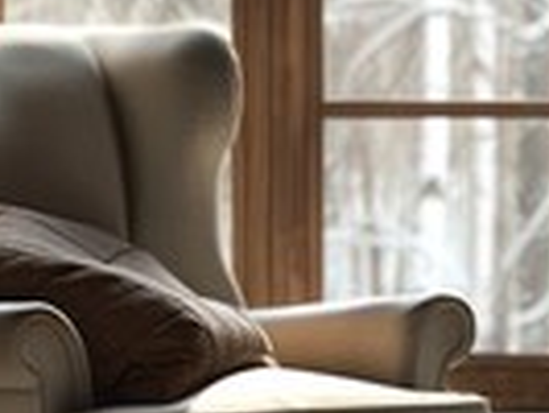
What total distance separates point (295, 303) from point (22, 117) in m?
0.70

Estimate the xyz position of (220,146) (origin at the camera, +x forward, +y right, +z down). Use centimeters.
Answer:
(489, -8, -9)

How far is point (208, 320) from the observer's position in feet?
14.5

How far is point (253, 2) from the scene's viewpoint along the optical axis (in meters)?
5.23

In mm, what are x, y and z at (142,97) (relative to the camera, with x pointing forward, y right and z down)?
(4878, -208, -173)

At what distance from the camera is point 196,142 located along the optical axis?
487cm

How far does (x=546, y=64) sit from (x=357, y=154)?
14.3 inches

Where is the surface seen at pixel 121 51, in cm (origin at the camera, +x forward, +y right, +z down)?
(491, -24, -25)

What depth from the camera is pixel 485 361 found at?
527 centimetres

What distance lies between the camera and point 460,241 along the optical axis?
5296 mm

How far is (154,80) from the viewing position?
16.0 ft

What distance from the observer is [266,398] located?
167 inches

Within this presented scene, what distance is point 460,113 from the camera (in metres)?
5.27

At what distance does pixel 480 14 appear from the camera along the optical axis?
5281mm

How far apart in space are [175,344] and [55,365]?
0.23 m
